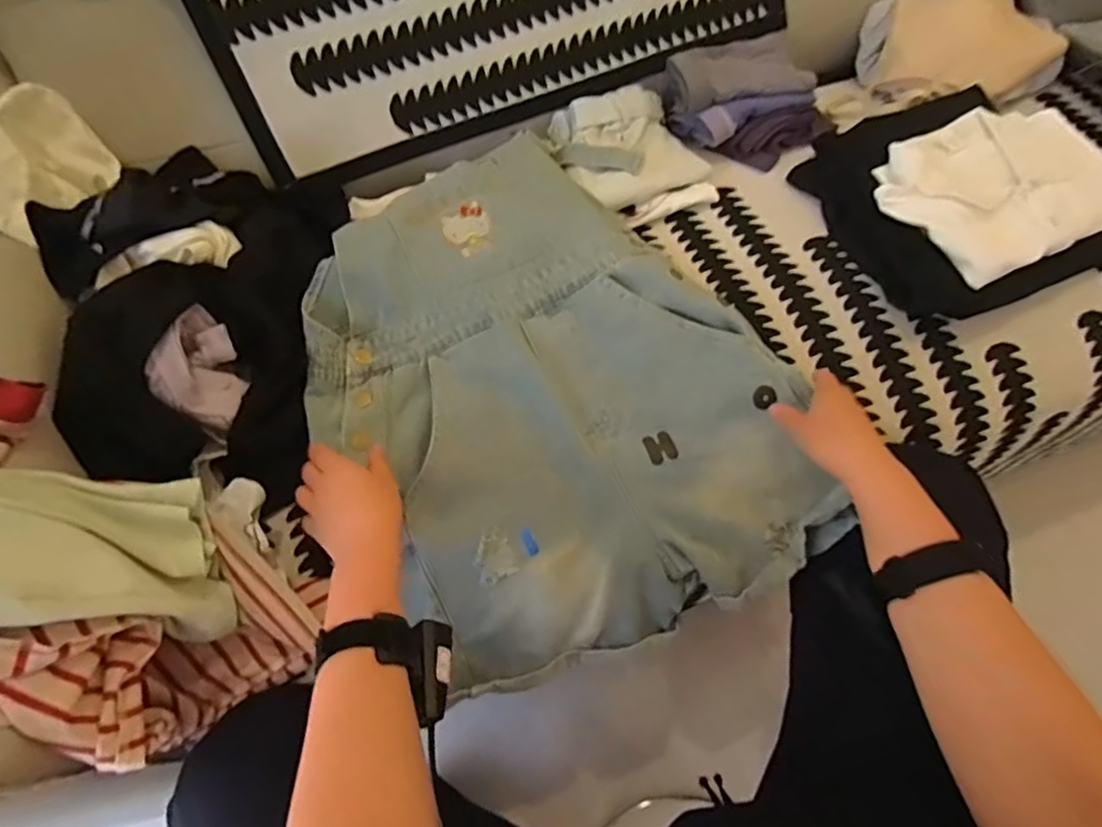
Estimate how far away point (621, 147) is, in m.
0.721
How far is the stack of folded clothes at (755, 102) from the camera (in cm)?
77.5
